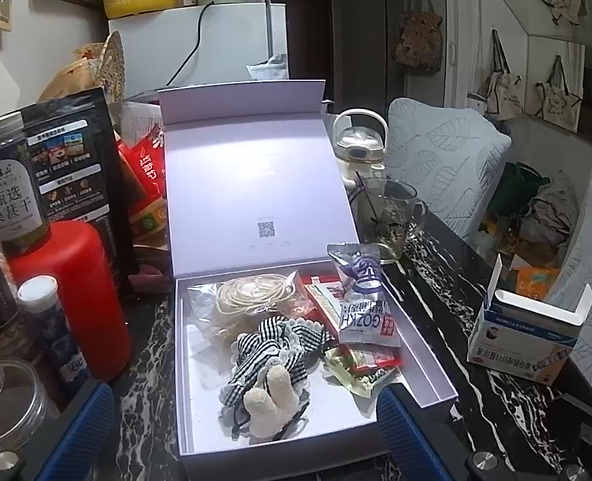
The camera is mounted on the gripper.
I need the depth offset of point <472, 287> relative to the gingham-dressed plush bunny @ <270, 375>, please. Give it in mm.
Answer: 223
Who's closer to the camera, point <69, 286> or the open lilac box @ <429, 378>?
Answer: point <69, 286>
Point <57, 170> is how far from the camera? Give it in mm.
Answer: 323
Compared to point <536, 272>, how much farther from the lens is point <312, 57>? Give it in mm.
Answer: 2236
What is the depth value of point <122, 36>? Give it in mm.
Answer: 844
